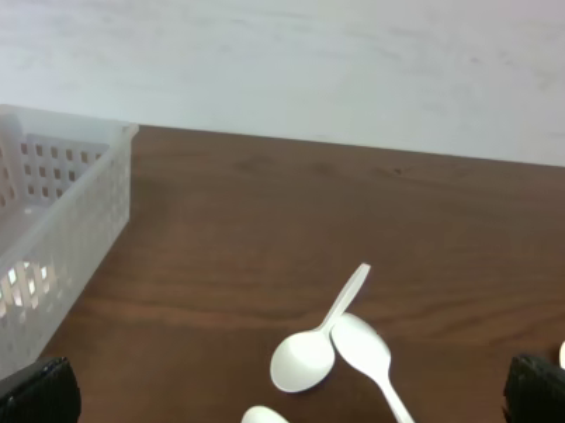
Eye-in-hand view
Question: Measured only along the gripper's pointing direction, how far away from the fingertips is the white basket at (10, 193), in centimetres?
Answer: 30.7 cm

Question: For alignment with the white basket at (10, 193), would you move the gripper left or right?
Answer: left

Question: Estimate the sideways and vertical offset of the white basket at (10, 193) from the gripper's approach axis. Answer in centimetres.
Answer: left 24.5 cm and down 7.1 cm

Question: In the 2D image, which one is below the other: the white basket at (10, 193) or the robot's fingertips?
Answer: the robot's fingertips

